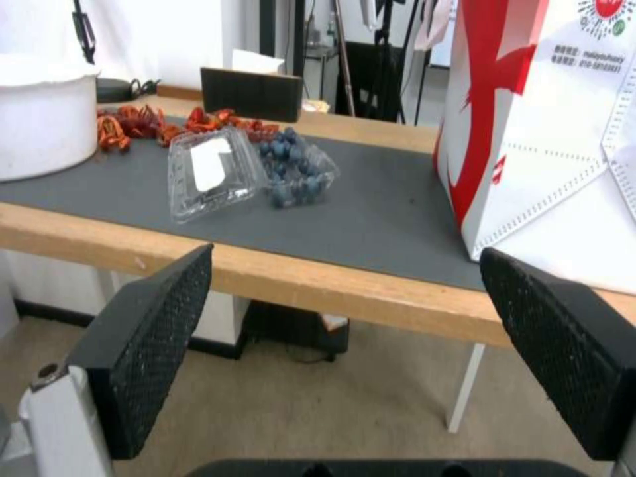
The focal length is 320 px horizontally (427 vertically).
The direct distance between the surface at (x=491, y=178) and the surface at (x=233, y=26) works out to eighty-six centimetres.
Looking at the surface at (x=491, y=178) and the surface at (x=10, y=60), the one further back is the surface at (x=10, y=60).
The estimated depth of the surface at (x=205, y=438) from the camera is one hundred one centimetres.
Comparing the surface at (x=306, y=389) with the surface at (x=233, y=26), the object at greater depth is the surface at (x=306, y=389).
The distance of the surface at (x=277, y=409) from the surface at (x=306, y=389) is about twelve centimetres.
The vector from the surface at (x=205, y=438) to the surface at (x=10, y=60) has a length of eighty-seven centimetres.
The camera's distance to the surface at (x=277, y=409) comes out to one hundred eleven centimetres.
